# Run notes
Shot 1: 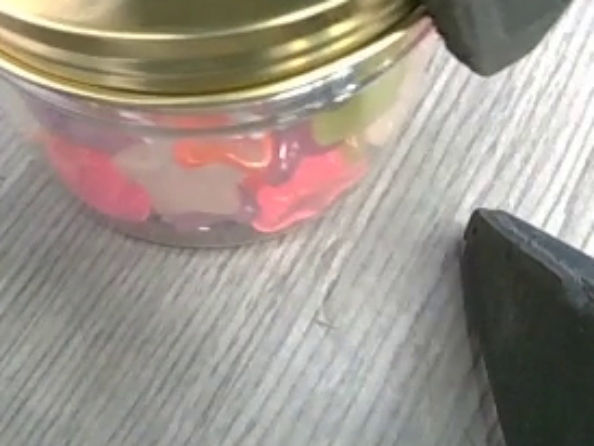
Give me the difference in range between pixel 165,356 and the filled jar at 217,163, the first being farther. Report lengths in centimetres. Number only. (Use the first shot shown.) 3.2
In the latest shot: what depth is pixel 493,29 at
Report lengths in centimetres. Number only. 9.6
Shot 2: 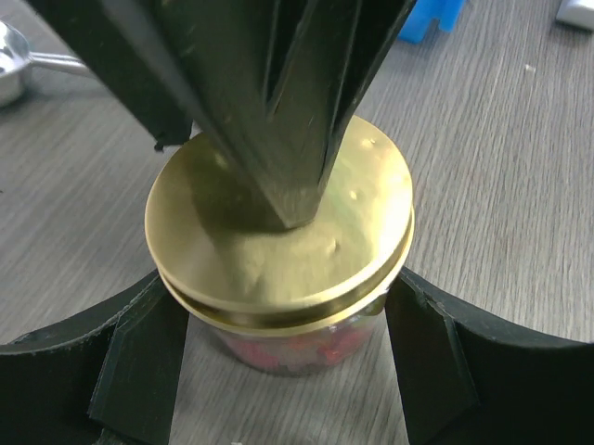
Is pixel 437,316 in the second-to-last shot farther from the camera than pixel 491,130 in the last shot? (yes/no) No.
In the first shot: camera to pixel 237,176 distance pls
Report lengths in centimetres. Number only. 12.2
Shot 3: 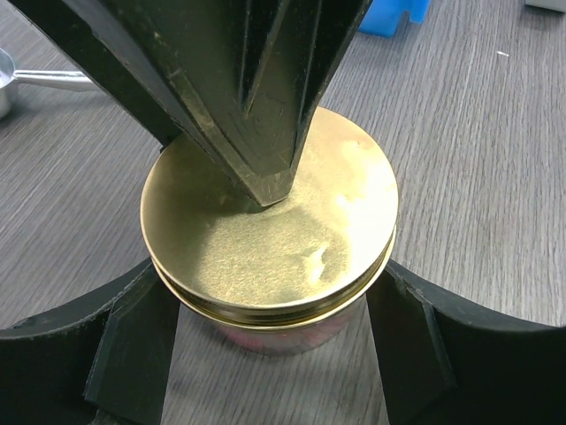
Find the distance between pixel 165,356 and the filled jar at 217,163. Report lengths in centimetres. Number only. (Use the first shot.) 4.6
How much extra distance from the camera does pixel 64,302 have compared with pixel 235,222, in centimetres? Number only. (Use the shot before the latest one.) 6.2
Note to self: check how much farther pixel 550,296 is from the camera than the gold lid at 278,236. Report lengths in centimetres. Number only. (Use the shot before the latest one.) 6.9
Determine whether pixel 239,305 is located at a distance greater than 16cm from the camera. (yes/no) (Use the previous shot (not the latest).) No.
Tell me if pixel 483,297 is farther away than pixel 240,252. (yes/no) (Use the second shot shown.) Yes.
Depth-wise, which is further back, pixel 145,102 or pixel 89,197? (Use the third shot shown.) pixel 89,197
